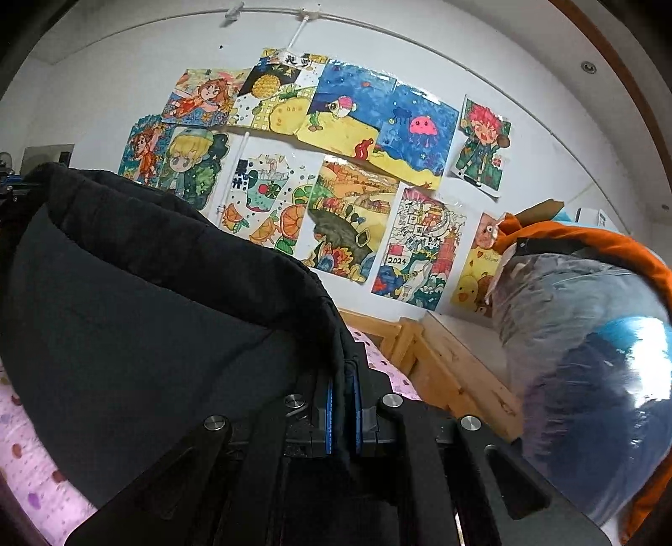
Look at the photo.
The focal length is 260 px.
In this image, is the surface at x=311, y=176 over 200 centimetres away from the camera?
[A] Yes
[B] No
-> B
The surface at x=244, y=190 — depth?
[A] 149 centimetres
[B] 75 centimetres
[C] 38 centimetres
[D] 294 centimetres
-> B
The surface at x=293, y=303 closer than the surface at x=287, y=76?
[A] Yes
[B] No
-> A
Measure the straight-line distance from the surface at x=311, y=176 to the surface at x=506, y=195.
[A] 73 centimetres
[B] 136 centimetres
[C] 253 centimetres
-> A
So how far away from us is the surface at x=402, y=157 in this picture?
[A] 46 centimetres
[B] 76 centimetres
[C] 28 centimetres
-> B
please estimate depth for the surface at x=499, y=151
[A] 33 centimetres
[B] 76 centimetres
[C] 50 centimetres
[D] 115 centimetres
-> B
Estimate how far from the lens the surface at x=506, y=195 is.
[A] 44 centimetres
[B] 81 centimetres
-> B
